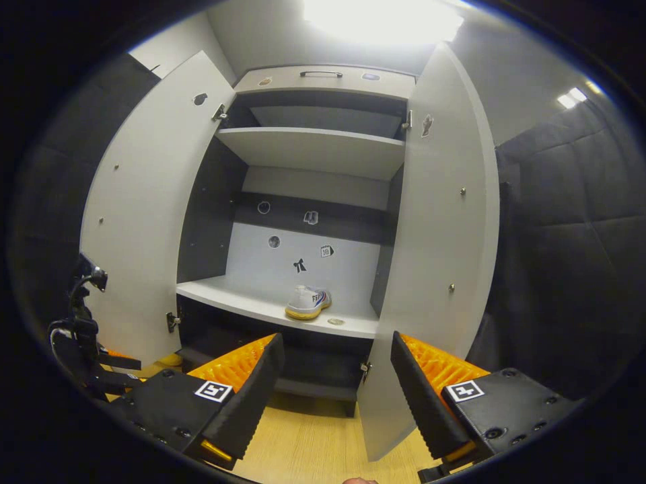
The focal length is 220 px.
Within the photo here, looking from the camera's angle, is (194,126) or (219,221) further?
(219,221)

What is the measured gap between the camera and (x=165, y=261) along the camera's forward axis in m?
0.374

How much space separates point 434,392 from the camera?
0.206 ft

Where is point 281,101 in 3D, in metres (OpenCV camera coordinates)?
(-0.126, -0.453, 0.479)

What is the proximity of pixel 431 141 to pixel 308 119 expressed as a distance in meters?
0.470

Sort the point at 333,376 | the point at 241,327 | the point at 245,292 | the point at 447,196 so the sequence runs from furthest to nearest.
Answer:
the point at 241,327
the point at 245,292
the point at 333,376
the point at 447,196

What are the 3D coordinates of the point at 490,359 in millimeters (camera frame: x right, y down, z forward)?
(758, 615, 614)

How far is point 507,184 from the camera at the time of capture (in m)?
0.706

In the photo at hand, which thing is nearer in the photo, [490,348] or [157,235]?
[157,235]

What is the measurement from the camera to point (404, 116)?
0.464m

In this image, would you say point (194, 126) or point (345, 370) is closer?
point (194, 126)

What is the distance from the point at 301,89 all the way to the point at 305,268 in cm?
59.1

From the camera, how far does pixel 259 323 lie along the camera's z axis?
0.644 meters

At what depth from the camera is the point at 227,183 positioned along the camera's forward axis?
0.582 meters

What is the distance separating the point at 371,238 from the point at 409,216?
332mm

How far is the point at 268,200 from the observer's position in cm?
68.2

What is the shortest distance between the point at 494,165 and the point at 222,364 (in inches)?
9.85

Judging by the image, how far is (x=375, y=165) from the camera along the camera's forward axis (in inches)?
21.62

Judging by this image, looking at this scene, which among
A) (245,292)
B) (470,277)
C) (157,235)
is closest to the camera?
(470,277)

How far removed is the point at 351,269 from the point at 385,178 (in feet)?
1.132

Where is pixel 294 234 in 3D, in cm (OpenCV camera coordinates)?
(-9.0, -2.5, 67.1)

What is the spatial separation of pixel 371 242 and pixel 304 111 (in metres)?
0.506

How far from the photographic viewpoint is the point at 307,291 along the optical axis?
0.404m
